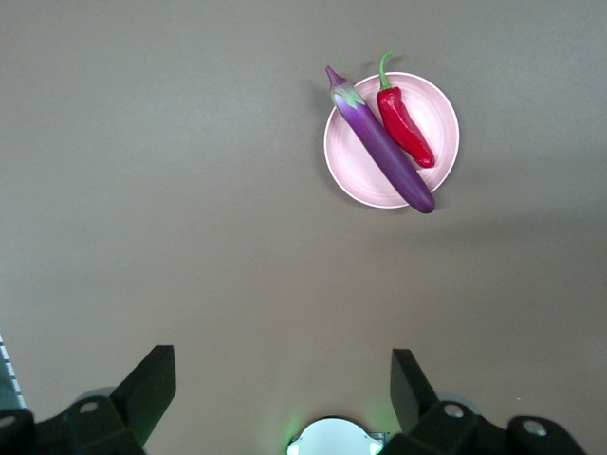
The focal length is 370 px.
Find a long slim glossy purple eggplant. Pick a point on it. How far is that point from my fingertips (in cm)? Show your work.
Where the fingertips would meet: pixel (283, 370), depth ≈ 16.4 cm
Long slim glossy purple eggplant: pixel (384, 151), depth ≈ 52.4 cm
Ahead = object depth − fingertip depth = 52.4 − 16.4 = 36.0 cm
Right of the fingertips ≈ 12.2 cm
Down from the fingertips ≈ -17.7 cm
Straight-line distance = √(ahead² + right² + down²) = √(36.0² + 12.2² + (-17.7)²) = 41.9 cm
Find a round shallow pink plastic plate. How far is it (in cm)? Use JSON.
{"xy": [355, 171], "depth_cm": 58.3}
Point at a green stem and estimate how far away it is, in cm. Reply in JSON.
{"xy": [386, 85], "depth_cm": 52.3}
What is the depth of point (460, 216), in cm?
59.3
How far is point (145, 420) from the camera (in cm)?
12.4
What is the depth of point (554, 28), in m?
0.52
